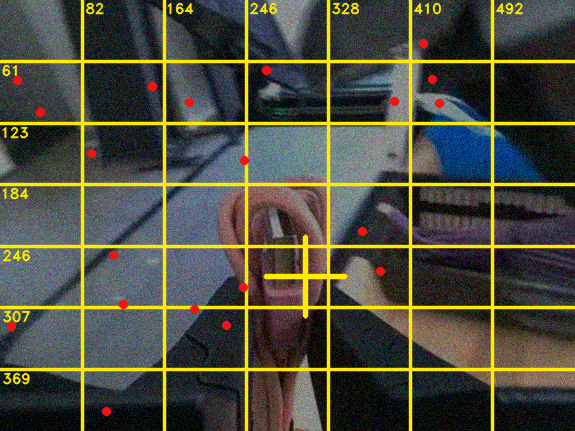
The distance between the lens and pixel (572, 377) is 27 cm.
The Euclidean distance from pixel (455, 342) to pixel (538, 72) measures 22 cm.
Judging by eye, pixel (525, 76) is 13 cm from the camera.
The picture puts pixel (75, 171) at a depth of 291 cm.
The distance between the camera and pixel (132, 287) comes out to 177 cm.
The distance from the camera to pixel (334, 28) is 11 cm.
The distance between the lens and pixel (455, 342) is 31 cm.
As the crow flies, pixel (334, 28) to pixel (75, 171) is 317 cm.
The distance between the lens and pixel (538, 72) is 12 cm.
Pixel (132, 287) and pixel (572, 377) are 170 cm apart.
